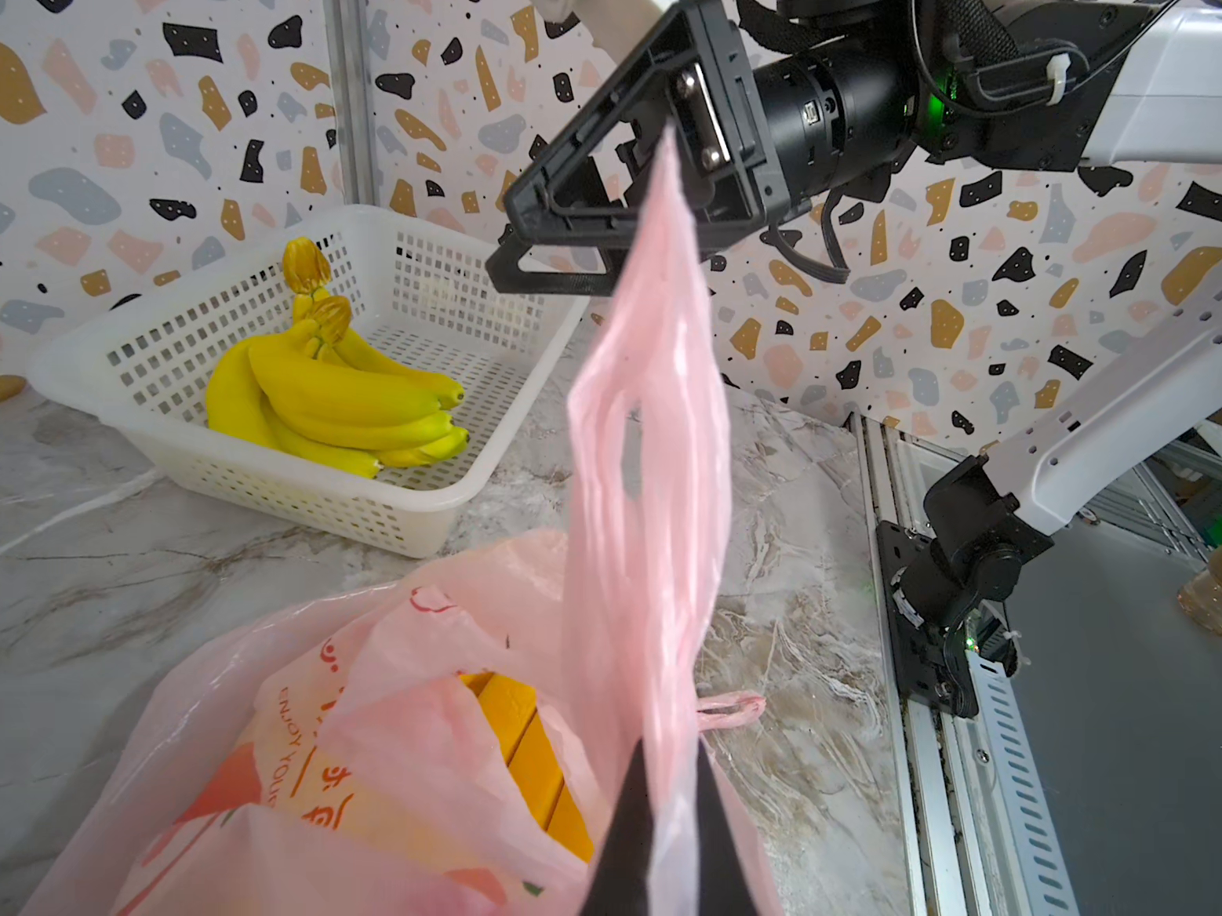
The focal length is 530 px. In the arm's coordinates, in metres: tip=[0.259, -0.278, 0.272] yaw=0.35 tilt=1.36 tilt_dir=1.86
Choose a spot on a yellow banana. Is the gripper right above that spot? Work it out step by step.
Yellow banana: at (235, 398)
Where the gripper would land: (674, 763)
Offset right in the image ≈ -0.281 m
Offset up in the image ≈ 0.289 m
Image right, in the arm's axes = (cos(yaw), sin(yaw)) = (cos(0.35), sin(0.35)) = (0.939, 0.343)
Image up, in the arm's axes = (-sin(yaw), cos(yaw)) = (-0.343, 0.939)
Move = offset right × image right + offset up × image up = -0.281 × (0.939, 0.343) + 0.289 × (-0.343, 0.939) = (-0.363, 0.175) m
New position = tip + move = (0.259, -0.278) + (-0.363, 0.175) = (-0.104, -0.103) m
Length of the move = √((-0.363)² + 0.175²) = 0.403 m
Lined up (within 0.02 m)? 0.403 ≥ 0.02, so no
